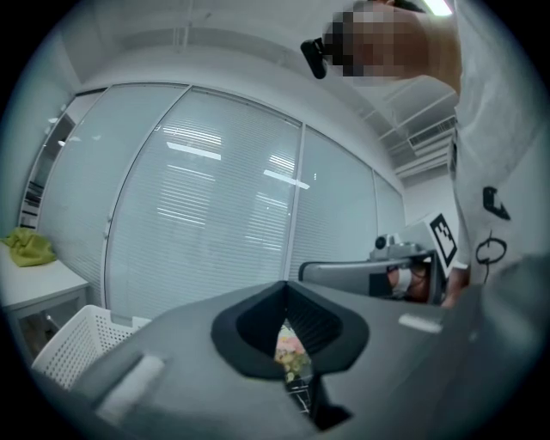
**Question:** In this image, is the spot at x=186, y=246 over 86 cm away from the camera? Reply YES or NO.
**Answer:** NO

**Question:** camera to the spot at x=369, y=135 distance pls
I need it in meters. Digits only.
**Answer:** 1.626

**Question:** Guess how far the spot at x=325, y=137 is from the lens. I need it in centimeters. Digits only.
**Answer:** 115.7

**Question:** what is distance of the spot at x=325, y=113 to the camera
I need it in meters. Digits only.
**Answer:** 1.245

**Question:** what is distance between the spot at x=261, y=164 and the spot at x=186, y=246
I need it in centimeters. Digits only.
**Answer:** 69.6

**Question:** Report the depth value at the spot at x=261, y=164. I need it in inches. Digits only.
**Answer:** 33.5

